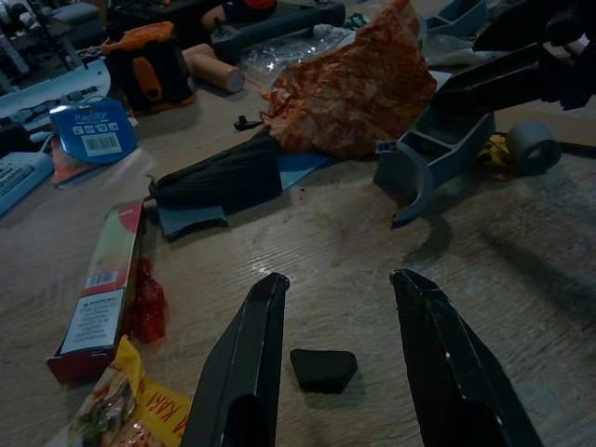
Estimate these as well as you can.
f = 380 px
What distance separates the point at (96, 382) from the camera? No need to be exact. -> 215 millimetres
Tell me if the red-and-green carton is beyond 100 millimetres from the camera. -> yep
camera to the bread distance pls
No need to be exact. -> I can't spot any bread.
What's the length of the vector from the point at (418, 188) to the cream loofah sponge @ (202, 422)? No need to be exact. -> No cream loofah sponge in view, so I can't say.
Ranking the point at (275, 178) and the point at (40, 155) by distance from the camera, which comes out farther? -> the point at (40, 155)
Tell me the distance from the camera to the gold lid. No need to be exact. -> I can't see the gold lid here.
